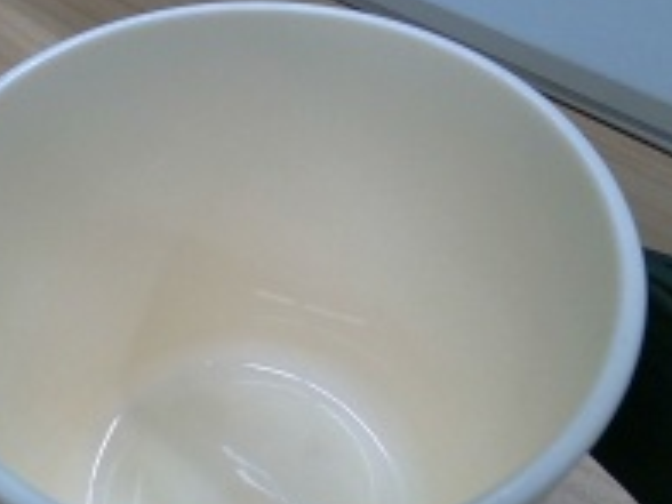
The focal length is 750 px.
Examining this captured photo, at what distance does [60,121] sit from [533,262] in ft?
0.21

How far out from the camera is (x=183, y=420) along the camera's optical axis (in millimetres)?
140

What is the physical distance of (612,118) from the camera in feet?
0.79

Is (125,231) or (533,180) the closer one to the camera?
(533,180)

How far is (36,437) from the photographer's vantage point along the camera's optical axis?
0.352 feet

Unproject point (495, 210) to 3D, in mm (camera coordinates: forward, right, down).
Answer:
(102, 20, -5)

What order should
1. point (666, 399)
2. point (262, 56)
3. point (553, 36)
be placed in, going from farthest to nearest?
1. point (553, 36)
2. point (262, 56)
3. point (666, 399)

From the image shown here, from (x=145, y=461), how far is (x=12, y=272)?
2.09 inches

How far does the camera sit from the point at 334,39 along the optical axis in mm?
102

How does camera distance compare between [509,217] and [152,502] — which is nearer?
[509,217]

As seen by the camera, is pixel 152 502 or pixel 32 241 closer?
pixel 32 241

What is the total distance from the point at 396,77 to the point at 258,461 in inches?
2.86

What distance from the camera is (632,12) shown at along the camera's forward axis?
0.26 metres

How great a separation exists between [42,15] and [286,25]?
0.20m

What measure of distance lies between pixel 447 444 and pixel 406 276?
2.7 centimetres

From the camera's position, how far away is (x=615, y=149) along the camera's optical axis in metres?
0.24

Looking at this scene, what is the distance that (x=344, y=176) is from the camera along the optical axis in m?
0.12

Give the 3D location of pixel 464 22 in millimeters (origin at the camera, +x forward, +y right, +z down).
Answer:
(249, 39, -73)

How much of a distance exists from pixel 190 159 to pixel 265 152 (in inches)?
0.47

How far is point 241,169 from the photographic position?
12.1 cm

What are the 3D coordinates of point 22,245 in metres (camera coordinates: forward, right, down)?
(0.095, -0.042, -0.001)

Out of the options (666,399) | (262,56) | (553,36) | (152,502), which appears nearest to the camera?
(666,399)

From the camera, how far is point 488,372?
4.20 inches
